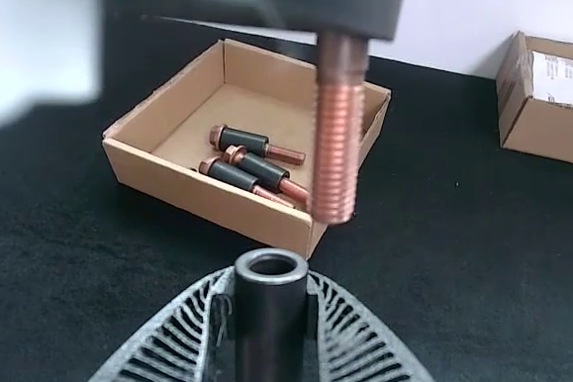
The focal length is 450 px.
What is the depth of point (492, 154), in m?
0.38
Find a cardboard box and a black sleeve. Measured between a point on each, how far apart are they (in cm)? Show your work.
Cardboard box: at (208, 198), depth ≈ 29.1 cm
Black sleeve: at (270, 323), depth ≈ 11.6 cm
Difference in the image plane ≈ 5.7 cm
Depth difference = 29.1 − 11.6 = 17.5 cm
Total distance = √(difference in the image plane² + depth difference²) = √(5.7² + 17.5²) = 18.4 cm
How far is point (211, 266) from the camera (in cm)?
29.1
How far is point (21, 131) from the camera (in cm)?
36.9
